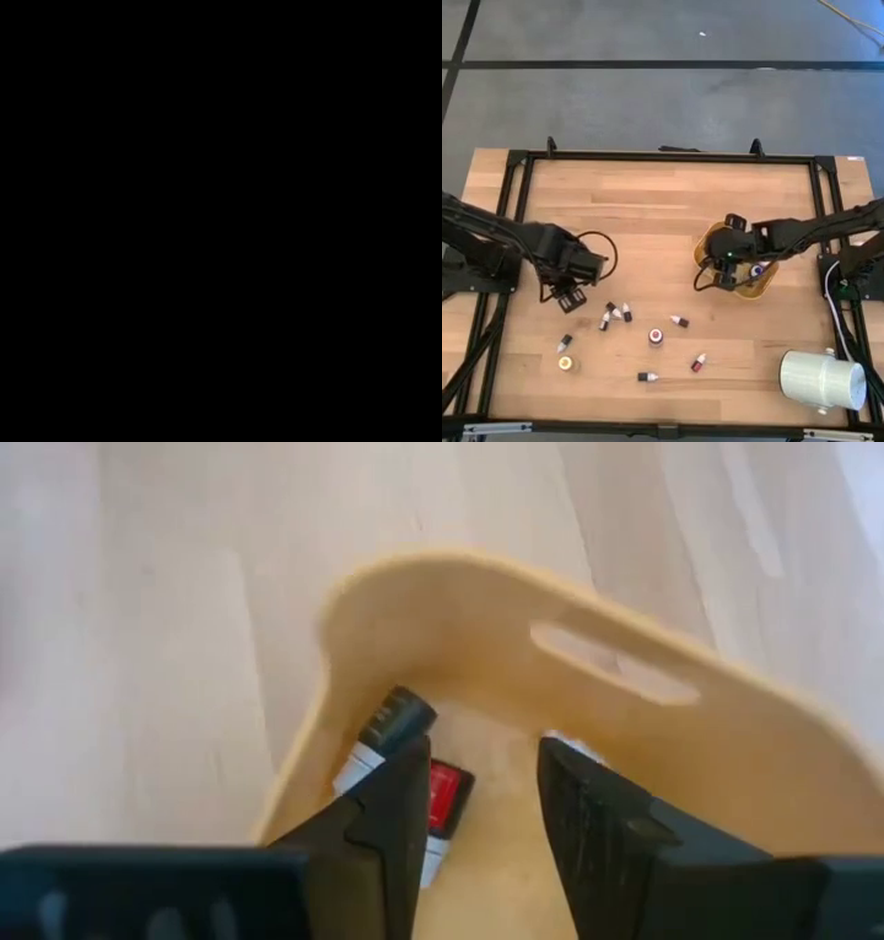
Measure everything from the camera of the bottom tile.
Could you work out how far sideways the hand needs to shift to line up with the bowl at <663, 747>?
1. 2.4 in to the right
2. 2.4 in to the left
1. 2.4 in to the right
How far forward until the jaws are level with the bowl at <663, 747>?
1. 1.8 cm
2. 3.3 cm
2. 3.3 cm
